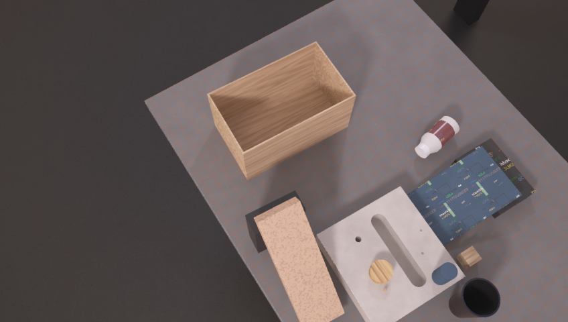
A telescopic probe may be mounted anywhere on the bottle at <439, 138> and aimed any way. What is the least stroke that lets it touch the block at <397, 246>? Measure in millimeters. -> 96 mm.
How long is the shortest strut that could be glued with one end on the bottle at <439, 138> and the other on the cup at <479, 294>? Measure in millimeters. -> 272 mm.
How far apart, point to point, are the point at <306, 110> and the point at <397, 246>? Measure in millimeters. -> 353 mm.
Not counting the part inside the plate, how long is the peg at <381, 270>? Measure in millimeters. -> 19 mm.
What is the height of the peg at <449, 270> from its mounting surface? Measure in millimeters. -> 57 mm.
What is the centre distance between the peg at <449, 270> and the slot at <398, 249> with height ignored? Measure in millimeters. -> 89 mm.
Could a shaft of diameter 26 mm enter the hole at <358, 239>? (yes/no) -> No.
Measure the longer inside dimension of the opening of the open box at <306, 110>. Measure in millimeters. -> 244 mm.
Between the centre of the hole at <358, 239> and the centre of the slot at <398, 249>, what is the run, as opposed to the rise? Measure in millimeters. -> 77 mm.
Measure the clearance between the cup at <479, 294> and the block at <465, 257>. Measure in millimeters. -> 43 mm.
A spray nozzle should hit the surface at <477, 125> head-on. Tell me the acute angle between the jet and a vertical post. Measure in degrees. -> 0 degrees.
